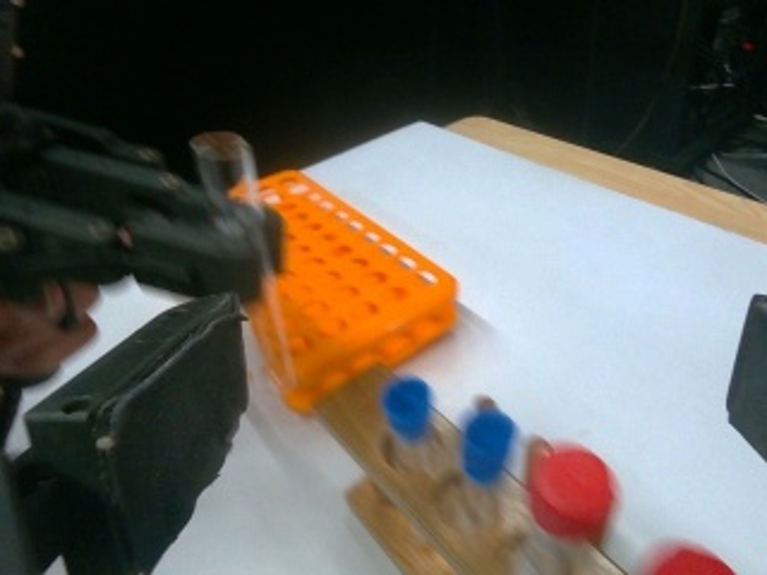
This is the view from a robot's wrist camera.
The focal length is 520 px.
[request] the blue cap near column 406, row 394 vs the orange rack near column 365, row 293, which is further away
(a) the orange rack
(b) the blue cap
[reply] a
[request] Quick check: width of the blue cap near column 406, row 394?
[reply] 14mm.
